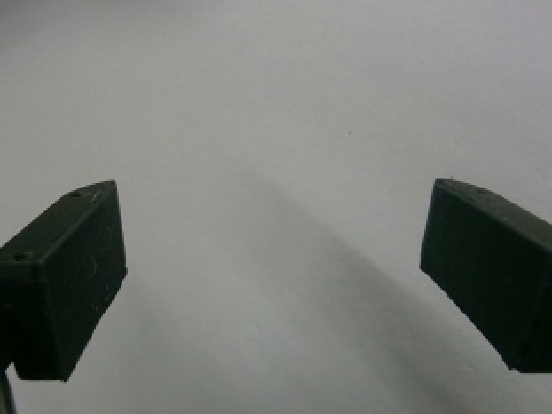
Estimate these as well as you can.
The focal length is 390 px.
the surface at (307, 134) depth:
17 cm
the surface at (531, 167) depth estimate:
14 cm
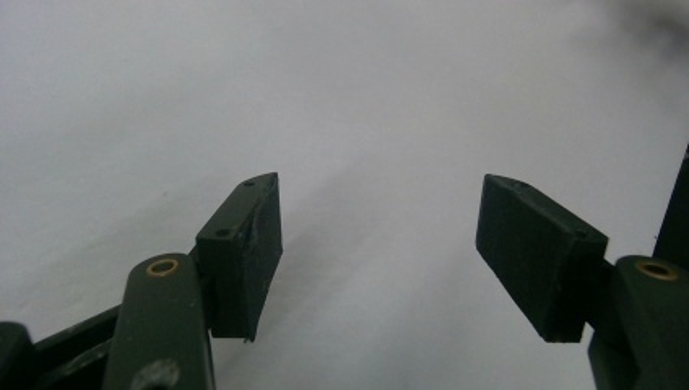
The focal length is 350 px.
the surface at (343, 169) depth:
16 cm
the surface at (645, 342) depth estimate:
5 cm
